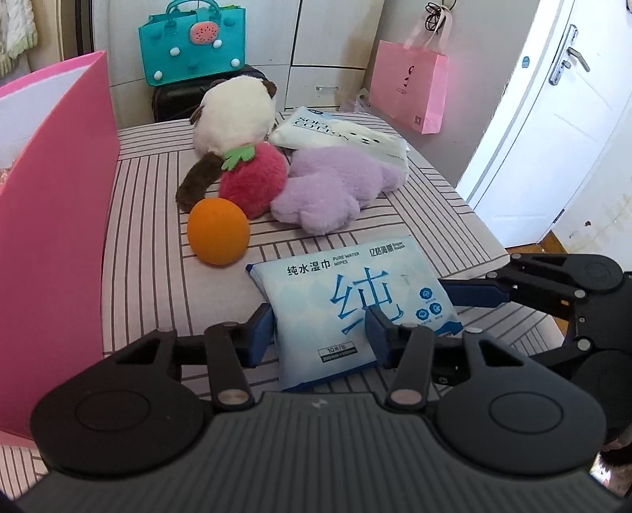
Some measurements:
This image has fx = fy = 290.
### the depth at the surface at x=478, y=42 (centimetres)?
58.6 centimetres

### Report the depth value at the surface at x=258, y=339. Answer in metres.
0.113 metres

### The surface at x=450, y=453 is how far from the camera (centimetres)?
4.1 centimetres

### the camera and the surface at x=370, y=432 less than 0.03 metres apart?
no

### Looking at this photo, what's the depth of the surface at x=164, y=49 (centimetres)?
57.4 centimetres

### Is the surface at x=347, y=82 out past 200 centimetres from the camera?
no

